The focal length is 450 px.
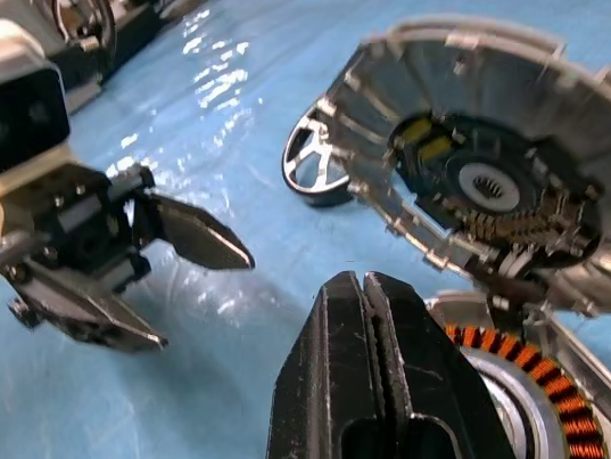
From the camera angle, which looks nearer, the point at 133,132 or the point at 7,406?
the point at 7,406

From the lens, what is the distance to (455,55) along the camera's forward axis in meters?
0.083

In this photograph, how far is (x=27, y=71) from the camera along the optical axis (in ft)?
0.547

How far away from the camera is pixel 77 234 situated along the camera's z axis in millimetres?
198

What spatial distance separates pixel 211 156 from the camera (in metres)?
0.408

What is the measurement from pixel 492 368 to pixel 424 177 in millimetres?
62

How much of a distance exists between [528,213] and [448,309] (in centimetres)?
5.6

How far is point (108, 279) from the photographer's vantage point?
0.692 feet

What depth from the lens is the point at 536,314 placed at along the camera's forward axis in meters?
0.134

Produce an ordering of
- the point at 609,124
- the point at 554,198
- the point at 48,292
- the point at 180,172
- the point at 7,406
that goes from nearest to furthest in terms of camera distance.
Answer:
the point at 609,124
the point at 554,198
the point at 48,292
the point at 7,406
the point at 180,172

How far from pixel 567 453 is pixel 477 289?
0.054 m

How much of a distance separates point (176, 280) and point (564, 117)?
0.249 metres

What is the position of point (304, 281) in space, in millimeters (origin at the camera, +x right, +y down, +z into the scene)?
(0, 28, 237)

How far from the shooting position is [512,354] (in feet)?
0.451

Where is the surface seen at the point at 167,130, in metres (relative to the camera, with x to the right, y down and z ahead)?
(-0.154, -0.111, 0.508)

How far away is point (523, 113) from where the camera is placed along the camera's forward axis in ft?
0.276

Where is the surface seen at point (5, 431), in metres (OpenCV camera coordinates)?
(-0.168, 0.113, 0.247)

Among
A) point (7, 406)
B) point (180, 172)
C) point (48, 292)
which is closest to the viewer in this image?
point (48, 292)

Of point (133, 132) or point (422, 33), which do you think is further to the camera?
point (133, 132)

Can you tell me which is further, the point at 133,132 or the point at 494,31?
the point at 133,132

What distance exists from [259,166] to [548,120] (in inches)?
11.32

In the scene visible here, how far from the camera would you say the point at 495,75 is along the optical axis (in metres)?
0.081
